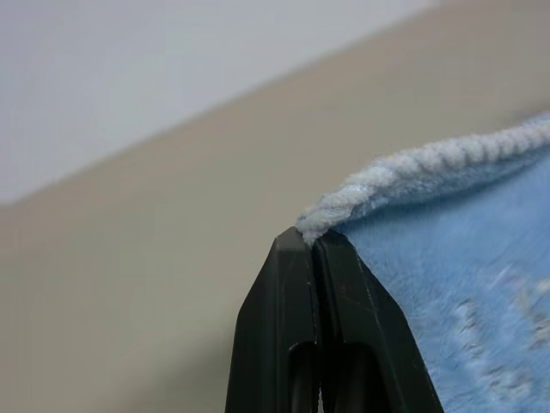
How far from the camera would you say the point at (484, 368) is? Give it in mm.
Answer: 94
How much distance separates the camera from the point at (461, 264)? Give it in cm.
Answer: 10.5
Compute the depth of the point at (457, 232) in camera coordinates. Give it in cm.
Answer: 10.7
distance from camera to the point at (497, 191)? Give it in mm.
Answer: 111
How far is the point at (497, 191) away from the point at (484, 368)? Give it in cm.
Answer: 5.5
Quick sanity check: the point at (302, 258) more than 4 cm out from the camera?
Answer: Yep.
